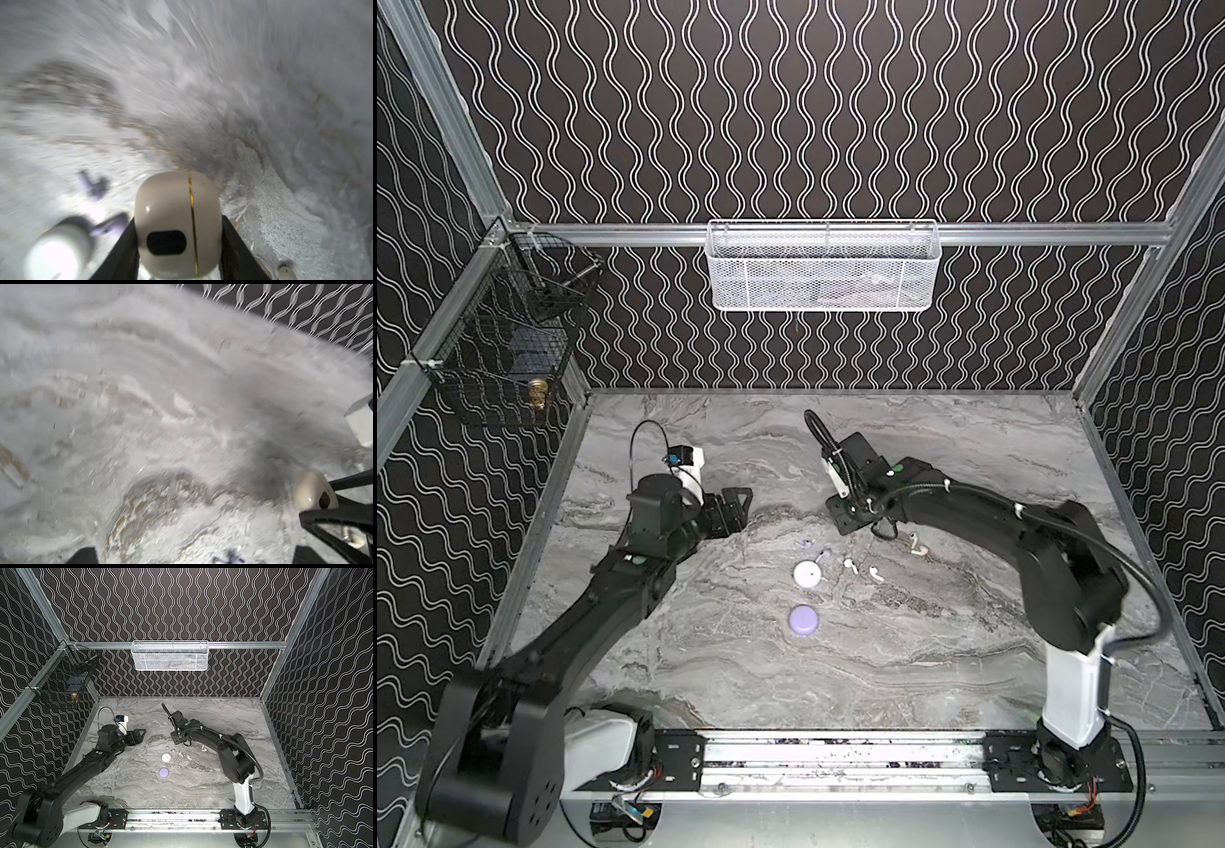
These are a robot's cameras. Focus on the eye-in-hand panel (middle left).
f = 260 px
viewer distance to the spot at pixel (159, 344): 360 millimetres
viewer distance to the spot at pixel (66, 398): 265 millimetres
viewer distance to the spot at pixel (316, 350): 589 millimetres
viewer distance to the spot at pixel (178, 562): 245 millimetres
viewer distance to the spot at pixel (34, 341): 277 millimetres
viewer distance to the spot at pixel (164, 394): 325 millimetres
